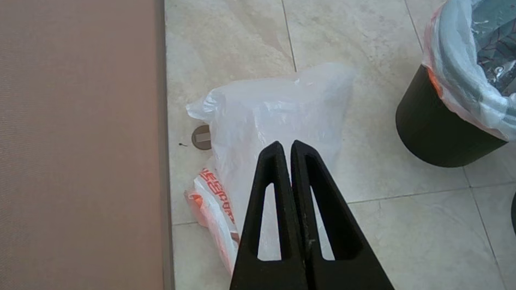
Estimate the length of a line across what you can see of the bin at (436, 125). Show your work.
True size ≈ 18.6 cm
Opposite edges: (403, 95), (474, 161)
Apparent size = √((474 - 403)² + (161 - 95)²) = 97 px
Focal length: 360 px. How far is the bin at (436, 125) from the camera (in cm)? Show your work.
Depth = focal length × true size / apparent size = 360 × 18.6 / 97 = 69.0 cm
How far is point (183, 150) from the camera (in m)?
0.748
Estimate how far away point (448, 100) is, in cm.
51.6
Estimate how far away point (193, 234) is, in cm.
68.8
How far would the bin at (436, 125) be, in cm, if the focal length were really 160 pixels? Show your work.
Depth = focal length × true size / apparent size = 160 × 18.6 / 97 = 30.7 cm
